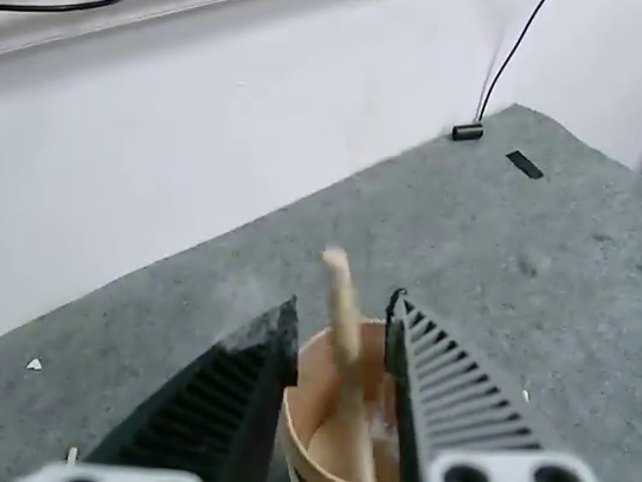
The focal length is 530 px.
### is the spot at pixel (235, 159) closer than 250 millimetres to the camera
no

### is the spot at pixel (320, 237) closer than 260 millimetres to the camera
no

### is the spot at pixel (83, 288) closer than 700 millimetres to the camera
yes

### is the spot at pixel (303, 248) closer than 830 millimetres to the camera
yes

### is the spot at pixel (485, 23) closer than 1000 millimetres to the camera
yes

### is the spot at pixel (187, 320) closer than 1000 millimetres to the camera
yes

